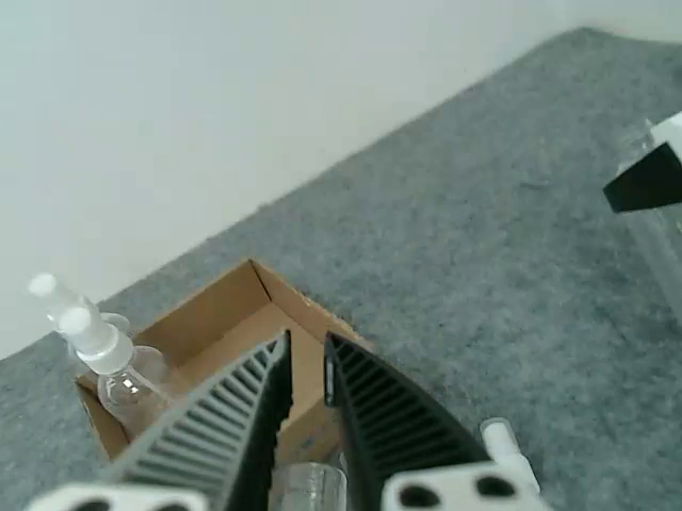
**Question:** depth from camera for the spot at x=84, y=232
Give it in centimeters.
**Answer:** 46.0

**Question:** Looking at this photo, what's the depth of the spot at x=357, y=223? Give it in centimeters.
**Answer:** 48.2

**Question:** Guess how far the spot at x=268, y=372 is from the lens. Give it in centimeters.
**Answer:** 10.7

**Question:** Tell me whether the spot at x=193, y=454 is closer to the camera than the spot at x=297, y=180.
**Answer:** yep

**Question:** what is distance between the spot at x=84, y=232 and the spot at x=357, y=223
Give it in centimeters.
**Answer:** 26.2

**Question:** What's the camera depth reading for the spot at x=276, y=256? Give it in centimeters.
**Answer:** 47.6

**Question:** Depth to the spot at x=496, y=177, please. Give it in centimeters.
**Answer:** 48.0

